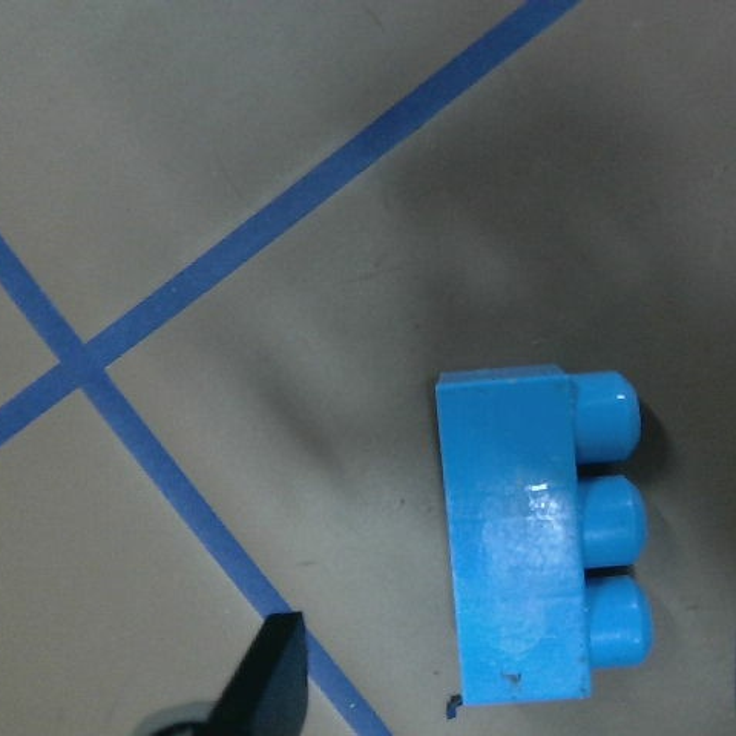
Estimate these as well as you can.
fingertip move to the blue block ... right by 4 millimetres / up by 10 millimetres / forward by 41 millimetres
